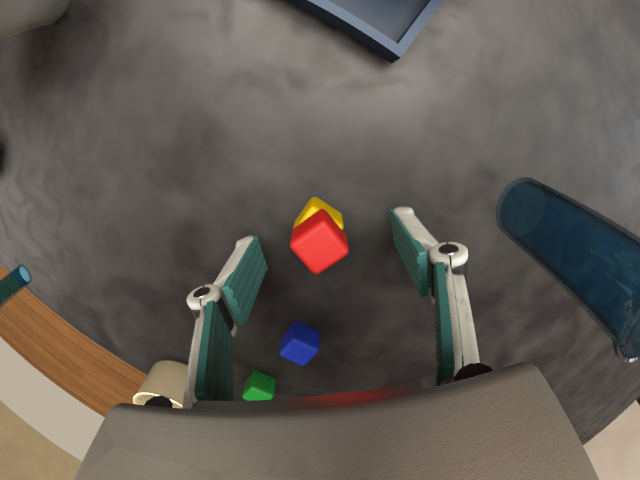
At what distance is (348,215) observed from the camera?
0.183 m

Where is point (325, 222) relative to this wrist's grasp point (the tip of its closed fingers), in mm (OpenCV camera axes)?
(-1, -15, -32)

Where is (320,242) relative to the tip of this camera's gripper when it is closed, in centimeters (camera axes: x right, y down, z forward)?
(-0.3, -0.6, -3.0)

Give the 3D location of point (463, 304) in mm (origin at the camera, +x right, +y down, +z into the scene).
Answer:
(51, 23, 98)

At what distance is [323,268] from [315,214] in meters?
0.027

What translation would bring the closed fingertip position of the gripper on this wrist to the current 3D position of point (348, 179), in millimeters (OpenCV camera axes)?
(13, -42, 1)

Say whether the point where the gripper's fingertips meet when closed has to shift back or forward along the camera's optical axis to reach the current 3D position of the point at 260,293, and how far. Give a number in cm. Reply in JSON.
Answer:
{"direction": "forward", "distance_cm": 3.6}

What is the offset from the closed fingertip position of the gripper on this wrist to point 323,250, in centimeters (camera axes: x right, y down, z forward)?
(-0.2, -0.2, -2.8)

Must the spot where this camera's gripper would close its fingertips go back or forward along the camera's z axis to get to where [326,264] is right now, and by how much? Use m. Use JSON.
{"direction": "back", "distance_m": 0.025}

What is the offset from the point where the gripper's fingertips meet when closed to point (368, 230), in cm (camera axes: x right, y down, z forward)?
(2.7, -1.3, 1.4)

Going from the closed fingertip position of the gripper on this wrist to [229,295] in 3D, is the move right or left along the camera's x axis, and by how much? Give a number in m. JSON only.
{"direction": "left", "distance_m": 0.046}

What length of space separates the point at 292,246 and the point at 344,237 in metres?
0.028

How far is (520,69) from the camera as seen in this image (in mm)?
138

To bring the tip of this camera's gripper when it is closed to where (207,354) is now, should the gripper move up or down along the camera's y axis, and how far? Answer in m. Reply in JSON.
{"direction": "down", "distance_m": 0.032}

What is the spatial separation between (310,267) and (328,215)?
2.8 centimetres

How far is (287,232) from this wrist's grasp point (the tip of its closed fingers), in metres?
0.031

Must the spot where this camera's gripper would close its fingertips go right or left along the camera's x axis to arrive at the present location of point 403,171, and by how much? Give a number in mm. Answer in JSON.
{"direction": "right", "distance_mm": 45}

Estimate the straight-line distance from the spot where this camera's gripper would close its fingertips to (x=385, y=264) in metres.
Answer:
0.047

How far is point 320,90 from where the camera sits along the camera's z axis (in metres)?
0.152

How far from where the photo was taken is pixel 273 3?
131 mm
